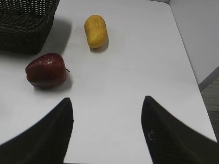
Camera distance of the yellow-orange oval fruit located at column 96, row 31? 45.3 cm.
Less than 60 cm from the camera: is that where the point at column 170, row 82 is? True or false? True.
how far away is the point at column 13, row 119 from the camera in this shot 33.6 cm.
